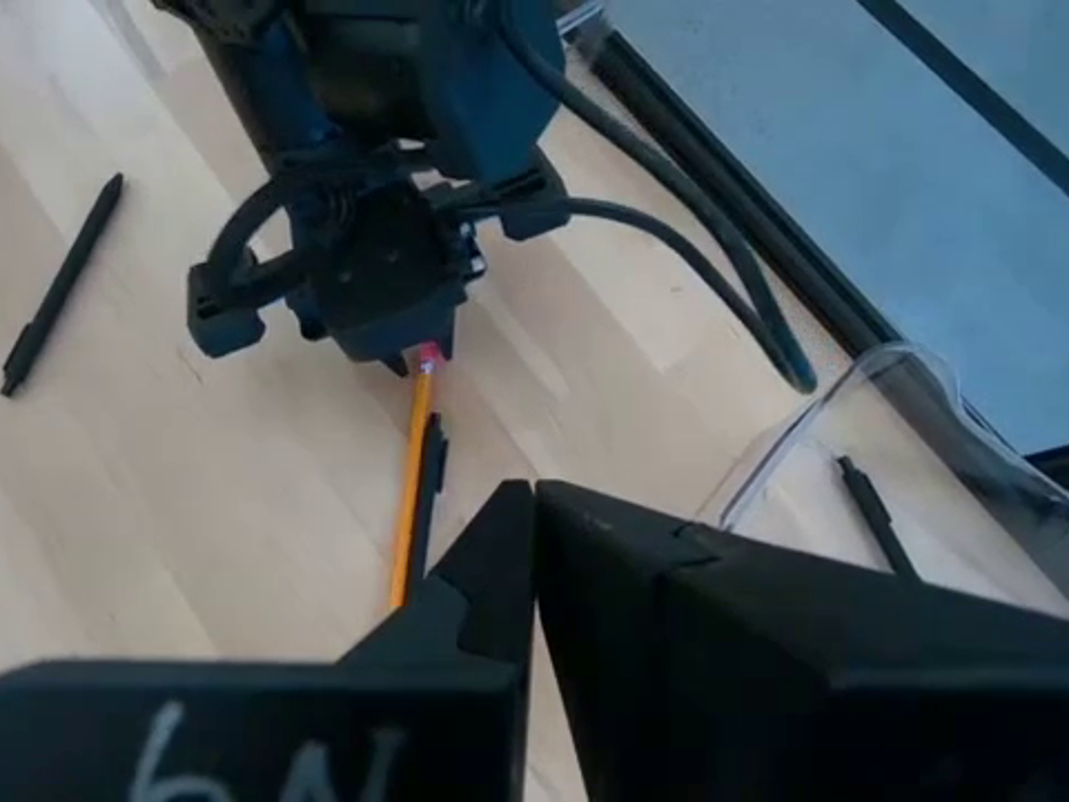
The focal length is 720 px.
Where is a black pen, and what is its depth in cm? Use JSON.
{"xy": [34, 335], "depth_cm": 39.8}
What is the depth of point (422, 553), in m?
0.379
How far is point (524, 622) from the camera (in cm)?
6.4
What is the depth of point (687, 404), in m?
0.410
